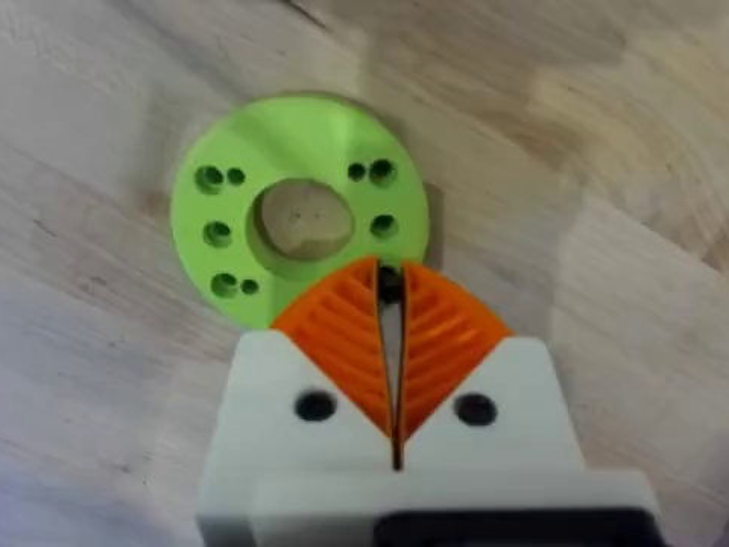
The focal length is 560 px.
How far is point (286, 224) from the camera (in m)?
0.205
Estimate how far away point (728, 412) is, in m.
0.252
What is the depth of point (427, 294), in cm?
18.0
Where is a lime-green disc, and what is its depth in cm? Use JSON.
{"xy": [307, 137], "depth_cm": 17.5}
